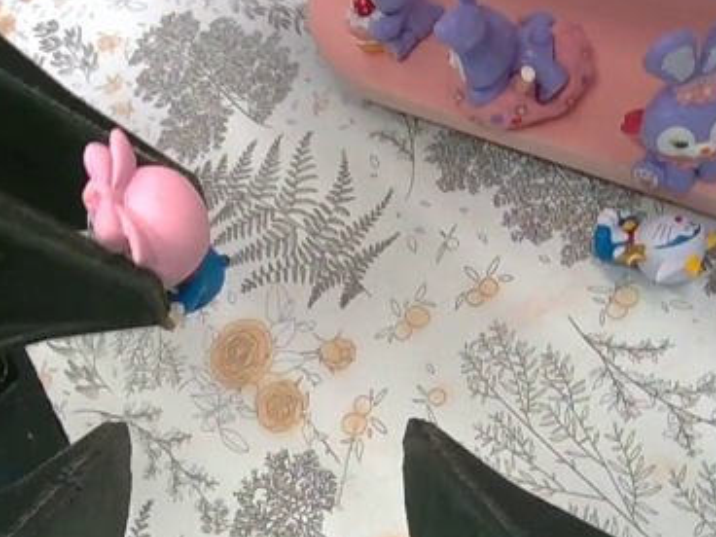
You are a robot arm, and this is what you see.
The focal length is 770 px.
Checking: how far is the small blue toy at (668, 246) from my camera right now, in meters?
0.306 meters
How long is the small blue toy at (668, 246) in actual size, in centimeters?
4.5 centimeters
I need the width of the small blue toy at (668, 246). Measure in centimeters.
2.5 centimeters
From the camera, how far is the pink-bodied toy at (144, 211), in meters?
0.163 meters
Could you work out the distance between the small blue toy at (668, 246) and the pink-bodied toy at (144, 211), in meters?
0.236 meters
